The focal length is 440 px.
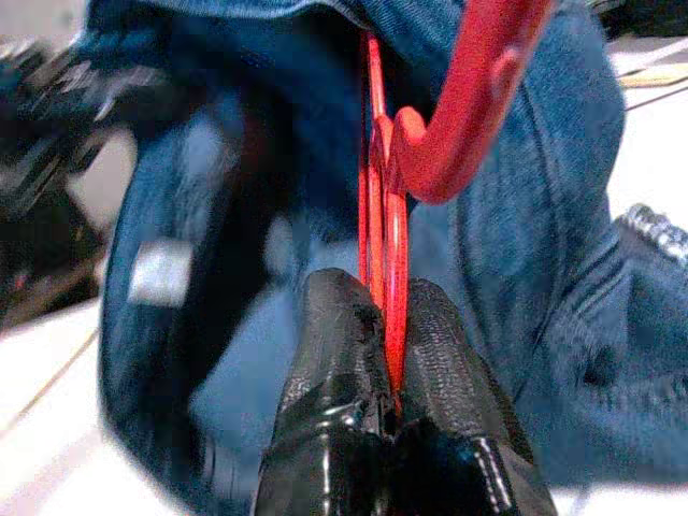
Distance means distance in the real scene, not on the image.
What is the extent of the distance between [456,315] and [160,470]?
0.663ft

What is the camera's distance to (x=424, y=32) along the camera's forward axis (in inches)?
4.93

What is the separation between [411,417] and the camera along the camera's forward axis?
0.059 m

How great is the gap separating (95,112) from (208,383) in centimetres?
14.8

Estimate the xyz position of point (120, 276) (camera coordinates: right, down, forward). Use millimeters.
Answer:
(-110, 11, 211)

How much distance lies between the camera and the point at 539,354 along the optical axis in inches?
6.07

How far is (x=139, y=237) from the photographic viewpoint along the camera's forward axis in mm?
215

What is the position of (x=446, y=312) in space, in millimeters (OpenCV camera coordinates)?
(16, 10, 73)

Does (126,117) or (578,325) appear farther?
(126,117)

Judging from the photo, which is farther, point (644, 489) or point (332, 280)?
point (644, 489)

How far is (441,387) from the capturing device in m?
0.060

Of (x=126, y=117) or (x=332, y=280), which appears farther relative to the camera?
(x=126, y=117)

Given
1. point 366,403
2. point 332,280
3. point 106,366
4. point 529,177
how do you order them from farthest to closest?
1. point 106,366
2. point 529,177
3. point 332,280
4. point 366,403

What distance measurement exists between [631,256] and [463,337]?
0.431 feet

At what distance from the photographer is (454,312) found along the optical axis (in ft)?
0.246

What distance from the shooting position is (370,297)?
7.6 cm

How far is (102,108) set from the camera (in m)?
0.218

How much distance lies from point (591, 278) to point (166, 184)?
194mm

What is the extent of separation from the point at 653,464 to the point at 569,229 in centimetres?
8.2

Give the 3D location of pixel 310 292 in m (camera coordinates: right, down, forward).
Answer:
(-0.007, 0.007, 0.078)

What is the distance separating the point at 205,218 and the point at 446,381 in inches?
7.16

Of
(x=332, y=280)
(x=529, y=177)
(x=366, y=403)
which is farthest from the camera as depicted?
(x=529, y=177)

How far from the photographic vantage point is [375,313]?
7.1cm
